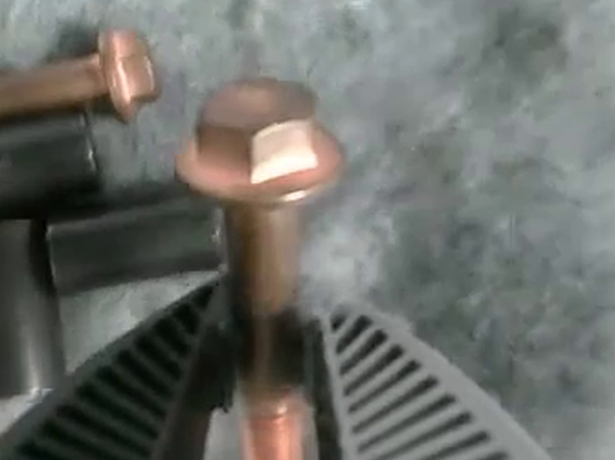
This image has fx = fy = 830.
- How long would a straight line from the surface at [234, 2] to the surface at [366, 15] be? (Unit: cm) Digits only.
= 3.0
- Of the surface at [424, 99] and the surface at [278, 182], which lies nearer to the camera?
= surface at [278, 182]
- Need depth of the surface at [491, 248] from the camera. (Unit: cm) Digits only.
= 19.1
- Where along the depth axis is the surface at [234, 2], counting from the camera? (Unit: cm) Digits only.
= 18.0
- Checking: how far is the surface at [142, 281] from my camera right now? (Unit: cm) Digits only.
= 17.6
